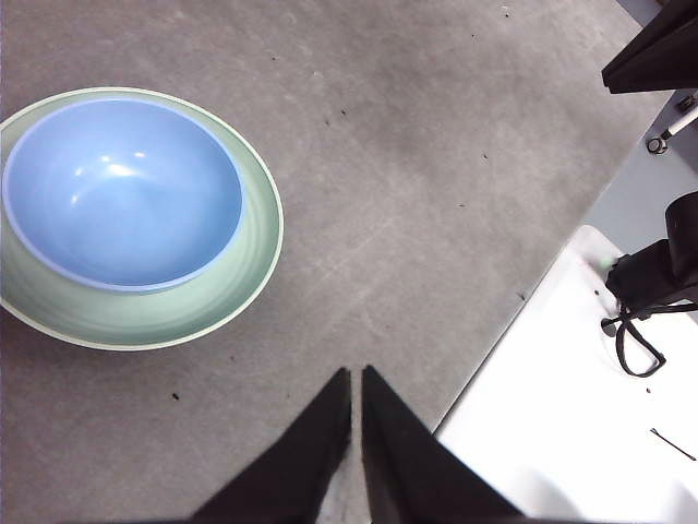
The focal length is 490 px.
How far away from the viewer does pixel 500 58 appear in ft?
2.033

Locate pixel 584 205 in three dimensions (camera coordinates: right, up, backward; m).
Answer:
(0.258, 0.065, -0.566)

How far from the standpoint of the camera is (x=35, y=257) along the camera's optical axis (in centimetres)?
29.3

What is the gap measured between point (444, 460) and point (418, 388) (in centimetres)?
32.4

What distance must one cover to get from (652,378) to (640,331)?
0.159 feet

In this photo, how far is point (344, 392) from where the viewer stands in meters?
0.107

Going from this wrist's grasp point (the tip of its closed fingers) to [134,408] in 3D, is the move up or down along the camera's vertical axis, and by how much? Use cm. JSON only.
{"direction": "down", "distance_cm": 6.2}

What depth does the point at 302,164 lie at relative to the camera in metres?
0.435

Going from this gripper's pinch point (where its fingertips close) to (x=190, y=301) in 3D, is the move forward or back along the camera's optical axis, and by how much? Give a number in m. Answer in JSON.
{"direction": "forward", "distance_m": 0.212}

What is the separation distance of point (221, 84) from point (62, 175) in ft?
0.531

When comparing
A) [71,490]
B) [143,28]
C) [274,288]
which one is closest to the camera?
[71,490]

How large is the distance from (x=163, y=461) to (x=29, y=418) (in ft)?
0.261

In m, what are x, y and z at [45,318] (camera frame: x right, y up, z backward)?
(-0.179, -0.032, -0.285)

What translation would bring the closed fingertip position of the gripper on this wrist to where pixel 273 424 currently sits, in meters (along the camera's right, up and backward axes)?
(-0.059, -0.081, -0.218)

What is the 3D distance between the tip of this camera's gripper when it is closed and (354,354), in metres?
0.265

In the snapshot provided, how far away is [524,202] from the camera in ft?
1.740

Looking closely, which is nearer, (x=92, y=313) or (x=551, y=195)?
(x=92, y=313)

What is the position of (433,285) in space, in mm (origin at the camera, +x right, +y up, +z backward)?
(68, -20, -440)

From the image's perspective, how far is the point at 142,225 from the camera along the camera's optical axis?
356 mm

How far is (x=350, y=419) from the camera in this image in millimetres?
113

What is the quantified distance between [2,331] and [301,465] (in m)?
0.303

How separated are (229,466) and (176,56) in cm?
33.5

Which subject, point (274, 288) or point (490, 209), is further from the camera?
point (490, 209)

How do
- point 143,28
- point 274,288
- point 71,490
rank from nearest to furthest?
1. point 71,490
2. point 274,288
3. point 143,28

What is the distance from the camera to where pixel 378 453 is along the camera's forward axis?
0.293ft

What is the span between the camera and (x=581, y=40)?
716 millimetres

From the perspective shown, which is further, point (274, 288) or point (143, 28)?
point (143, 28)
